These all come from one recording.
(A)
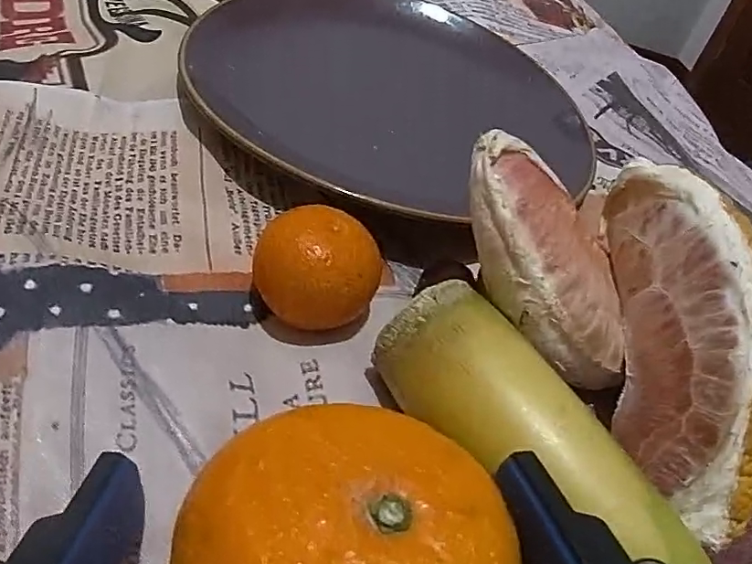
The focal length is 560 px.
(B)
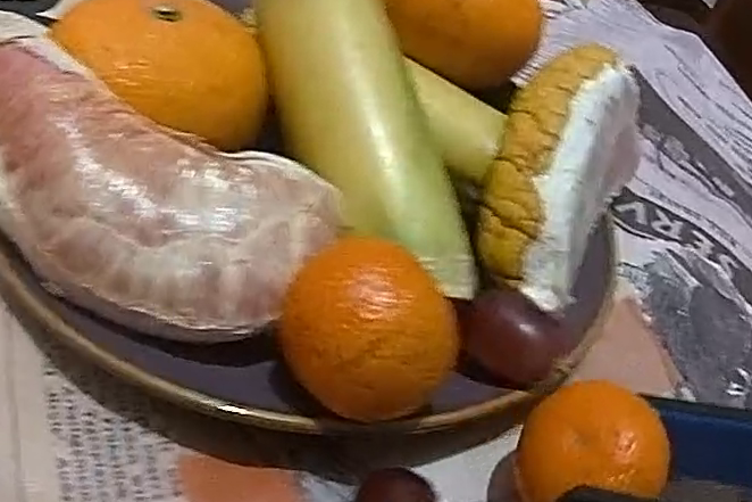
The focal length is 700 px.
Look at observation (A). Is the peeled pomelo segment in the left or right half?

Right.

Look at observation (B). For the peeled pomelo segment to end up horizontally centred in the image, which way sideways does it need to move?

Right.

